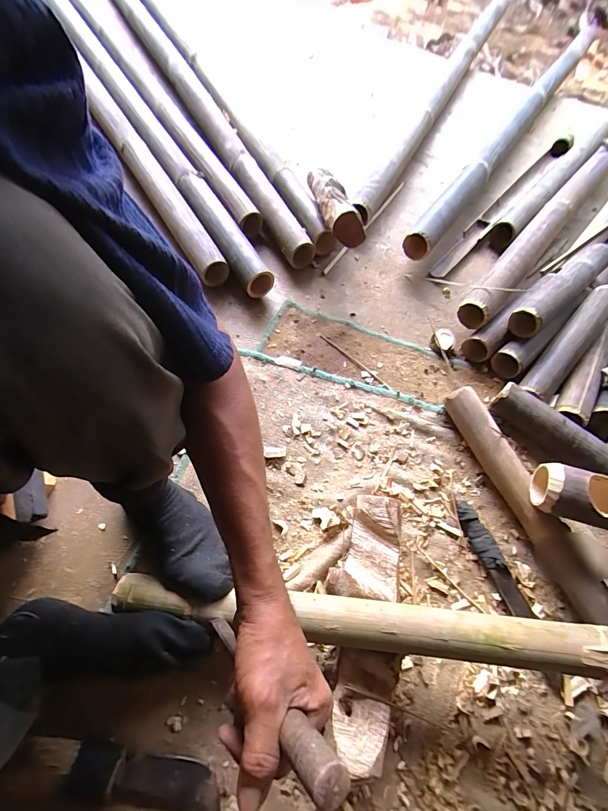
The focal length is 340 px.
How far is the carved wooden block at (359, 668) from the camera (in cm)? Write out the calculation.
Edges: (361, 494), (361, 782)
Physical size ~ 38.9 cm
Apparent size = 782 - 494 = 288 px
Distance from the camera = focal length * physical size / apparent size = 340 * 38.9 / 288 = 45.9 cm
